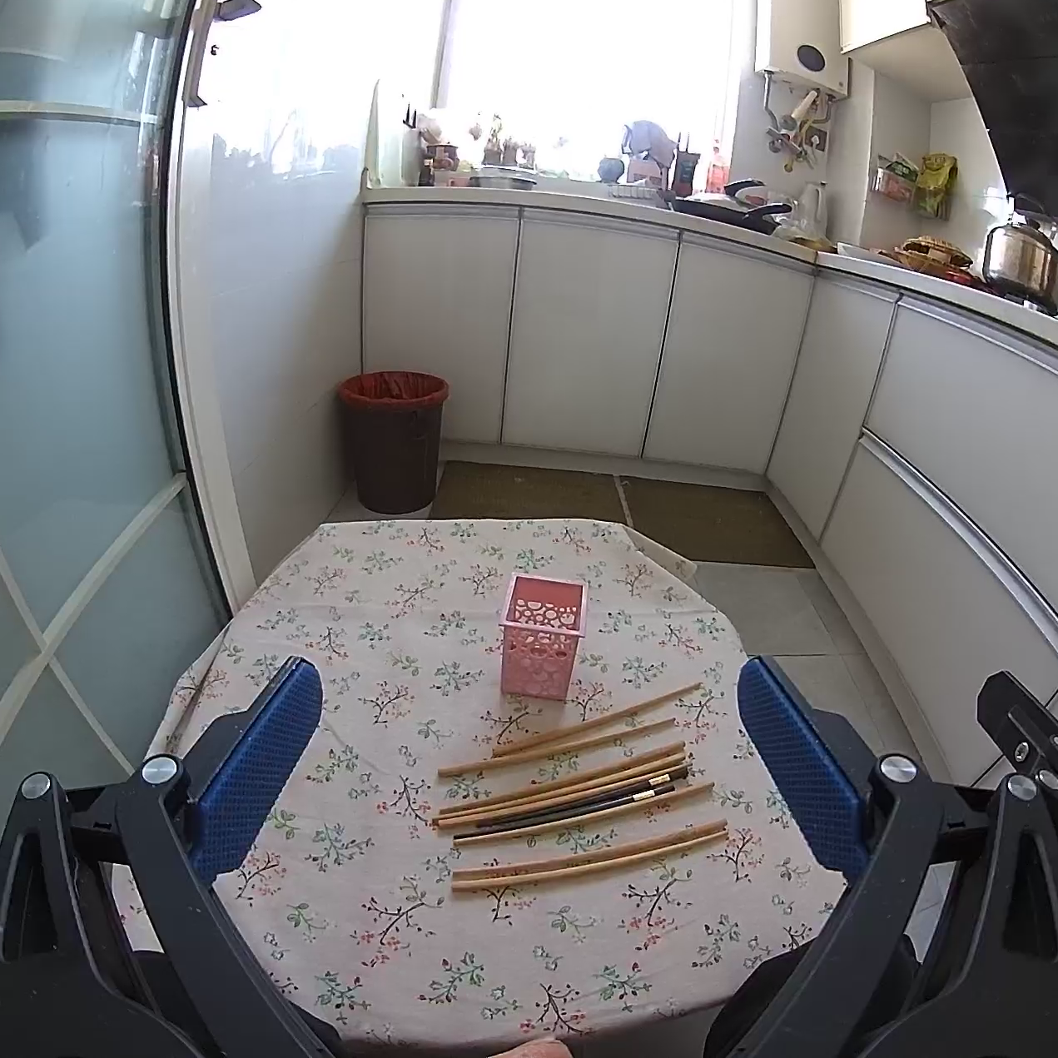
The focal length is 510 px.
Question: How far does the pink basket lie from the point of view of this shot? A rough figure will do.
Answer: 46 centimeters

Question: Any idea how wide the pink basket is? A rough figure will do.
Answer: 7 centimeters

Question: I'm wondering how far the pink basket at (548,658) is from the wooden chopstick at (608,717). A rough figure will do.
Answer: 9 centimeters

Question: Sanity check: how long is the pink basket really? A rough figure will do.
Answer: 12 centimeters

